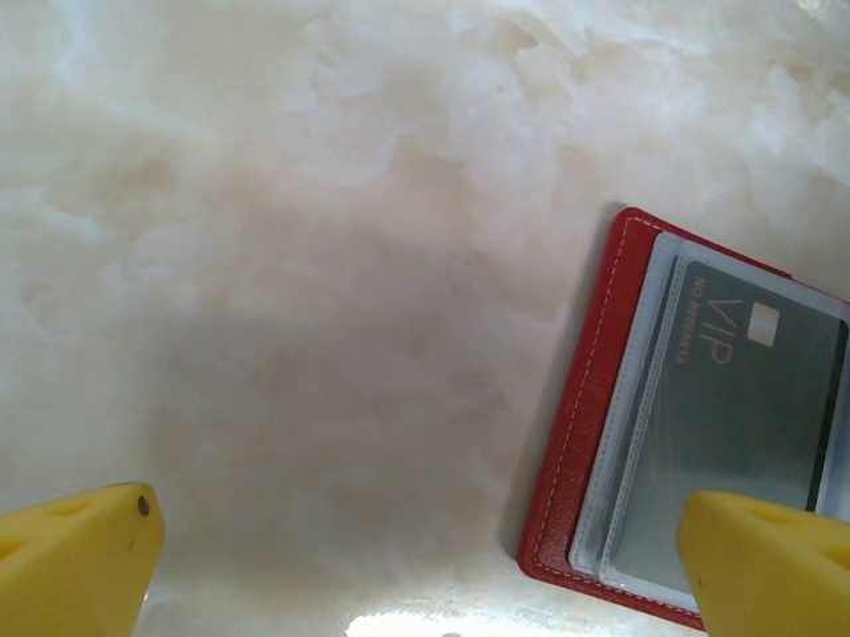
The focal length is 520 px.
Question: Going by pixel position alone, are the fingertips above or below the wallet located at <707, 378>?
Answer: below

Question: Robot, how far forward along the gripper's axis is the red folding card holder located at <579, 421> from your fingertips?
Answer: around 4.2 cm

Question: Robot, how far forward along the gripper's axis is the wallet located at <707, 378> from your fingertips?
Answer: around 5.1 cm

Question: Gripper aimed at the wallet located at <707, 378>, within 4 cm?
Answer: no

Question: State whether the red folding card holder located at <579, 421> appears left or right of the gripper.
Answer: right

